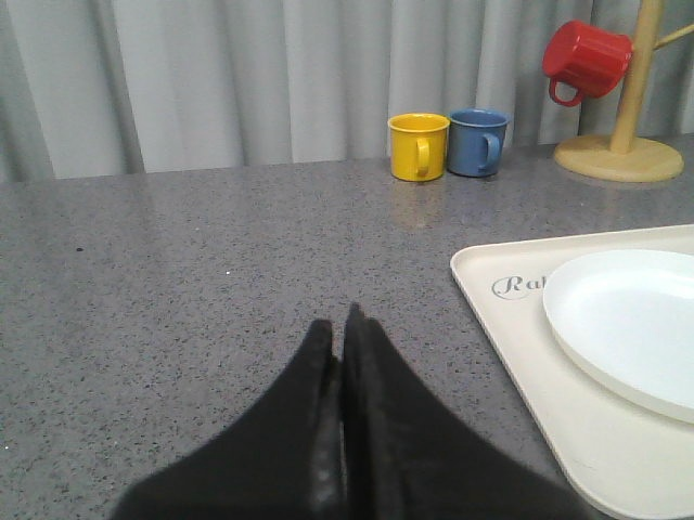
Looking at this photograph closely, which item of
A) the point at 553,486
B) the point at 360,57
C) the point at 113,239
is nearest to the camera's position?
the point at 553,486

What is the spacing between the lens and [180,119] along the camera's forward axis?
2.272 feet

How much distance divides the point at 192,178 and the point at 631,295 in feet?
1.713

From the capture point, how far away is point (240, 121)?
0.712 metres

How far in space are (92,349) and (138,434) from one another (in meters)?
0.102

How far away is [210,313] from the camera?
0.429 meters

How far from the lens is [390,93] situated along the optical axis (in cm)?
71.2

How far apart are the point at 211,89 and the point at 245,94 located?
0.045 m

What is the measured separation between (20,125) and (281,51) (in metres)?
0.351

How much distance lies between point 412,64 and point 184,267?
1.296 ft

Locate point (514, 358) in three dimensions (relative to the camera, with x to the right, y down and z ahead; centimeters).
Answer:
(11.6, 8.5, 37.2)

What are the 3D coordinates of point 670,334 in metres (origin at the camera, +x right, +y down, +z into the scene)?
(0.231, 0.070, 0.384)

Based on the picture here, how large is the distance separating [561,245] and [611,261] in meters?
0.053

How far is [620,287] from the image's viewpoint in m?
0.436

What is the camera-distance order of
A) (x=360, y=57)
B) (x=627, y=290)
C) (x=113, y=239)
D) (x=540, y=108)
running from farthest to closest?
(x=540, y=108)
(x=360, y=57)
(x=113, y=239)
(x=627, y=290)

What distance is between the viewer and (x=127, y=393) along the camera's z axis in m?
0.355

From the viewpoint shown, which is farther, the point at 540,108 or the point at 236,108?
the point at 540,108

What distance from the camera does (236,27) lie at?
66.4 centimetres

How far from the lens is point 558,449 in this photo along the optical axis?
293 millimetres

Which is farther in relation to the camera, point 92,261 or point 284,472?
point 92,261

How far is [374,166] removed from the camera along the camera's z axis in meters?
0.715

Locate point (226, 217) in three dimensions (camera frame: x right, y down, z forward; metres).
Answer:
(-0.135, -0.021, 0.590)
